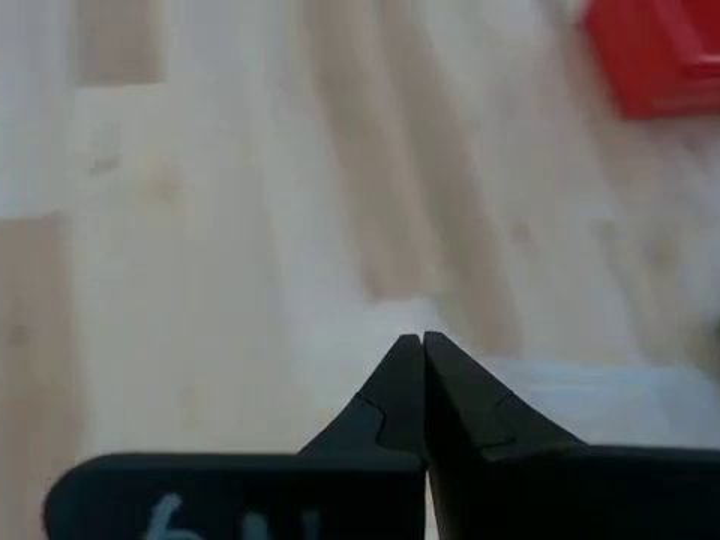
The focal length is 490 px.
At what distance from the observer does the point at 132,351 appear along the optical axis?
0.23 m

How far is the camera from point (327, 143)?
0.29 metres

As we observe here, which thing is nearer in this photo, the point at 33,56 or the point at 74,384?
the point at 74,384

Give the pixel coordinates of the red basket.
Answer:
(716,54)

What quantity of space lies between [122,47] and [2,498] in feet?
0.79

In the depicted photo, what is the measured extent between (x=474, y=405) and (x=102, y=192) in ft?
0.80

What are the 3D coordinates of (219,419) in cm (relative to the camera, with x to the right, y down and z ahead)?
(-6.5, 6.9, 22.6)

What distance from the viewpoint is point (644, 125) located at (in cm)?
34.3

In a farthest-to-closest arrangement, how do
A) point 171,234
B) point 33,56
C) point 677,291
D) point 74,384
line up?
point 677,291 > point 33,56 > point 171,234 > point 74,384

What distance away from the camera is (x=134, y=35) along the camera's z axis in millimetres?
292

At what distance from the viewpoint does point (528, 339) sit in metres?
0.27

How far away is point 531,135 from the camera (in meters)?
0.32

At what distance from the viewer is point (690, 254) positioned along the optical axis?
0.31 meters

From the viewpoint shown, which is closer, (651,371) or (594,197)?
(651,371)

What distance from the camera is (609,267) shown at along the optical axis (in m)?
0.29

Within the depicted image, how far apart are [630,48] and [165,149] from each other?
28.7 cm

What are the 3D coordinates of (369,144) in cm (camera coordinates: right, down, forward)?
(0.6, -7.5, 29.5)

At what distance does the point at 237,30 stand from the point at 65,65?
0.329 feet
